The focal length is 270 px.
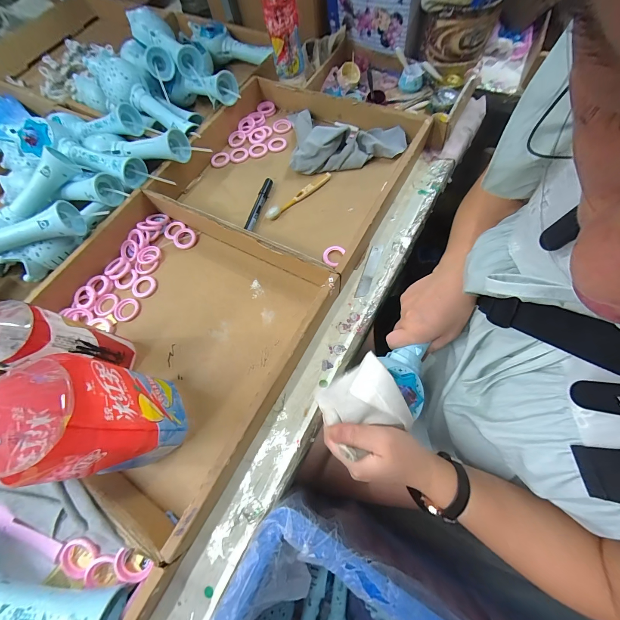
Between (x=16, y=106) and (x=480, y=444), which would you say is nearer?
(x=480, y=444)

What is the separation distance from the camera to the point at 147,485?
0.33m

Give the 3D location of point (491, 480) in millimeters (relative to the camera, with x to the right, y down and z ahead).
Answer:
(190, 179, 288)

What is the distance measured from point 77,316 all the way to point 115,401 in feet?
0.87

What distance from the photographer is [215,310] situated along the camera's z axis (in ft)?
1.32

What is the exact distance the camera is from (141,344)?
0.40 meters

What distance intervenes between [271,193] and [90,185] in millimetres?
278

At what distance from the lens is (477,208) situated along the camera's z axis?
34.0 cm

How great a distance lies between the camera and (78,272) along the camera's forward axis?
42.6 cm

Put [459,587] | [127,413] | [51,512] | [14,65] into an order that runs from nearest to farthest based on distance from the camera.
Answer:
[127,413] < [51,512] < [459,587] < [14,65]

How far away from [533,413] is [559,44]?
261 mm

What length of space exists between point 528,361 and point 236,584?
337 mm

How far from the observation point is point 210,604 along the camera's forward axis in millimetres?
281

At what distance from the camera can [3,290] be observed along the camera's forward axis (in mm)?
463

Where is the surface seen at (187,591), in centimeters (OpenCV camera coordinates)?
(-12.7, 29.2, 28.8)

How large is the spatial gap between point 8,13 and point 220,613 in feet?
6.49

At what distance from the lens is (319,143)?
466 millimetres

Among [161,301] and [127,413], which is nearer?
[127,413]

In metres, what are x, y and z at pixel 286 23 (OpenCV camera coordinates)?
(-0.042, -0.510, 0.483)

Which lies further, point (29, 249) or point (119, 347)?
point (29, 249)

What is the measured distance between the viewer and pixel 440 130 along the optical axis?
1.531 ft

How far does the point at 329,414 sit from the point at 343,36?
0.76 m

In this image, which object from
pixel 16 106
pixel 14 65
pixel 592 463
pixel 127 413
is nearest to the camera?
pixel 592 463
